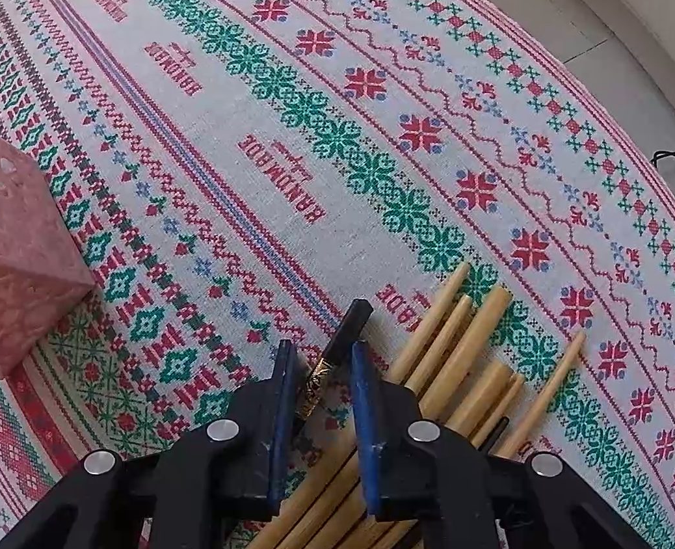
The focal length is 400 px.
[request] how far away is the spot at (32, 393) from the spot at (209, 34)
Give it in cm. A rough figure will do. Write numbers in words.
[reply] seventeen centimetres
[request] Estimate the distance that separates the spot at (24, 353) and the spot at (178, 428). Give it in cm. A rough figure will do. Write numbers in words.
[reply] seven centimetres
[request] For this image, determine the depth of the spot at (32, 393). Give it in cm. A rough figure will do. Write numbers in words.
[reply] twelve centimetres
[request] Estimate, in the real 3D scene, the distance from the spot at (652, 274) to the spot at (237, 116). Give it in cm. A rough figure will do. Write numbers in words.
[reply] eighteen centimetres
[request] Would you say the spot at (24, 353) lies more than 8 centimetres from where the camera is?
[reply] yes
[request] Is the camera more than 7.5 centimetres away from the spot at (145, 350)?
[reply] yes
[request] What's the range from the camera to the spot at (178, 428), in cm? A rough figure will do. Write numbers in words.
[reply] twelve centimetres
